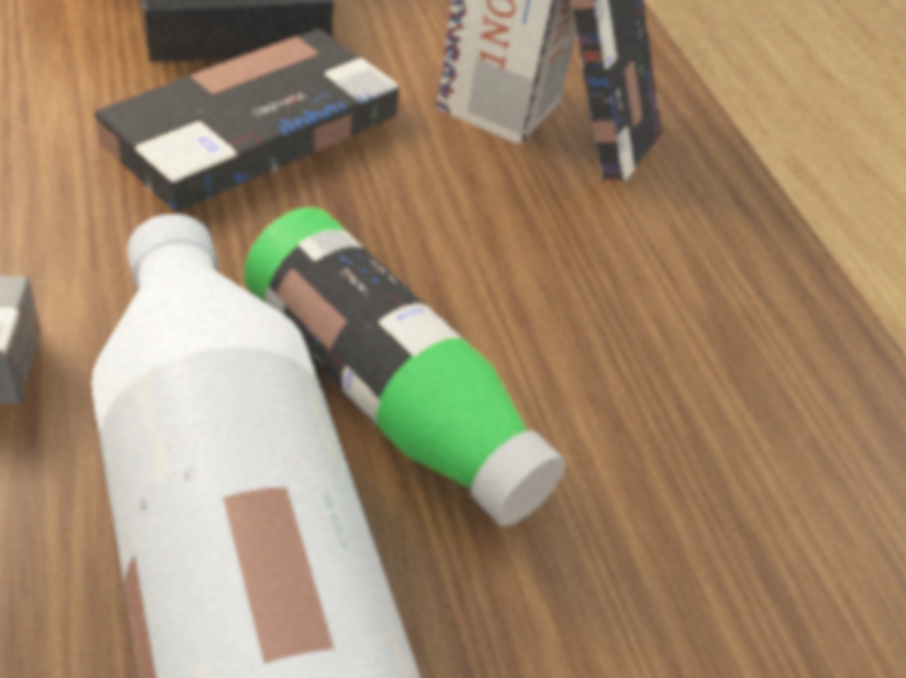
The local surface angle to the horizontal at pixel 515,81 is 90 deg.
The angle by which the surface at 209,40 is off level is 90 deg.
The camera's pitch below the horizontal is 45 deg.
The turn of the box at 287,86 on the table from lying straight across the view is 44 deg.
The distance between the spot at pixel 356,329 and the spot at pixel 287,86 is 17.9 cm.
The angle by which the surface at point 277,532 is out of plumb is 83 deg.
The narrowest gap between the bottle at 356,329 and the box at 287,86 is 6.8 cm.
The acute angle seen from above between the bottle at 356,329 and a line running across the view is 49 deg.
